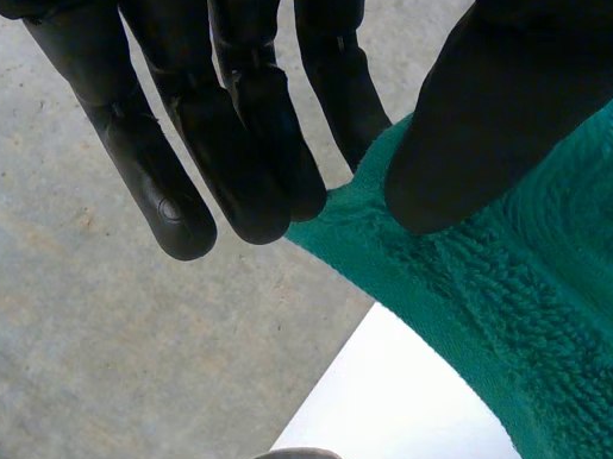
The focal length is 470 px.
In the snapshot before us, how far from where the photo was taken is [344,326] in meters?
0.722

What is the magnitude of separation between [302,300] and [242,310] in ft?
0.304

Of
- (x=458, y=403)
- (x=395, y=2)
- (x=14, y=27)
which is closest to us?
(x=458, y=403)

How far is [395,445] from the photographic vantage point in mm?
453

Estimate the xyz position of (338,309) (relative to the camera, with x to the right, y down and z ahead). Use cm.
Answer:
(5.0, 12.5, 72.0)

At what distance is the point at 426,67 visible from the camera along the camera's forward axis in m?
0.764

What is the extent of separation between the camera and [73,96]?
2.065 ft

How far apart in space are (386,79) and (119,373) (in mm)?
592

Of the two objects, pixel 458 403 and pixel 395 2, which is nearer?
pixel 458 403

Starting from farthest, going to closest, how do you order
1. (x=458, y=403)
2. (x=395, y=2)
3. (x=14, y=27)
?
(x=395, y=2), (x=14, y=27), (x=458, y=403)

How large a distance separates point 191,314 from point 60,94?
34.4cm

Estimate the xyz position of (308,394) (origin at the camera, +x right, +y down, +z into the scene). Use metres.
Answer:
(0.004, 0.253, 0.704)

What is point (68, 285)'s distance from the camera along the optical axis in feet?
2.047

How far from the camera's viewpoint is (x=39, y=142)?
24.33 inches

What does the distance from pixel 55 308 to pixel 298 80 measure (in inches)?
18.51

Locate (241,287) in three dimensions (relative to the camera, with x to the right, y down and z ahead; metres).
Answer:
(-0.096, 0.085, 0.683)

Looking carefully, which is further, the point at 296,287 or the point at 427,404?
the point at 296,287

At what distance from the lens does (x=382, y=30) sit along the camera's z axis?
2.441 feet

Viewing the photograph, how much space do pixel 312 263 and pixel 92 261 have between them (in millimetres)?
310

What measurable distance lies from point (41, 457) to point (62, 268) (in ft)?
0.839

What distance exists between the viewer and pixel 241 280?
2.240 feet

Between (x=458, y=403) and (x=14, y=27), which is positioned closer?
(x=458, y=403)

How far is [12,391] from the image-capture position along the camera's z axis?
1.984 ft
